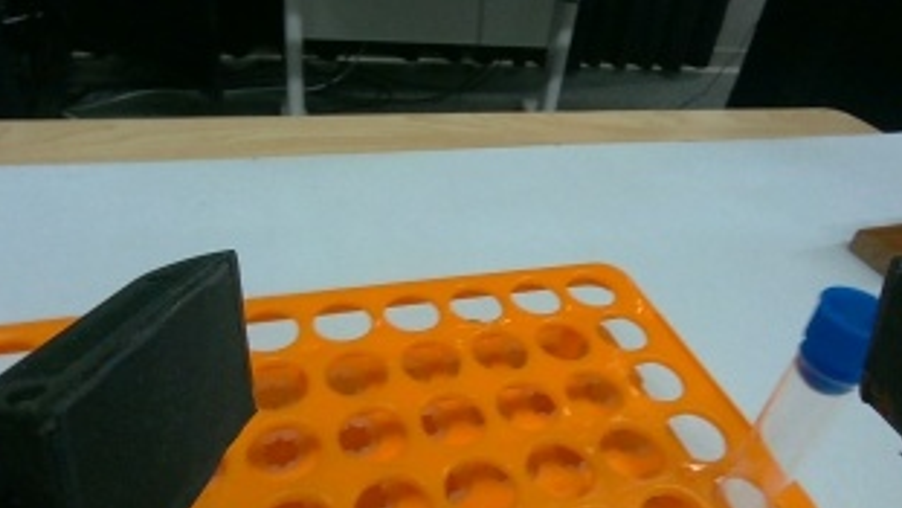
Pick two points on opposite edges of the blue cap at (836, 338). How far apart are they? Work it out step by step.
Actual span ≈ 2.3 cm
Edges: (824, 393), (848, 288)
Span in pixels = √((848 - 824)² + (393 - 288)²) = 108 px
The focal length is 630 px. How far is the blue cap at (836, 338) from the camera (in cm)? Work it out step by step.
Distance from the camera = focal length × actual span / span in pixels = 630 × 2.3 / 108 = 13.4 cm
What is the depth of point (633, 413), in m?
0.19
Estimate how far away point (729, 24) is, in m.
2.63
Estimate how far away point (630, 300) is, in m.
0.23
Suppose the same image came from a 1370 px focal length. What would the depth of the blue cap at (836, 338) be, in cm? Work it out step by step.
Distance from the camera = focal length × actual span / span in pixels = 1370 × 2.3 / 108 = 29.2 cm
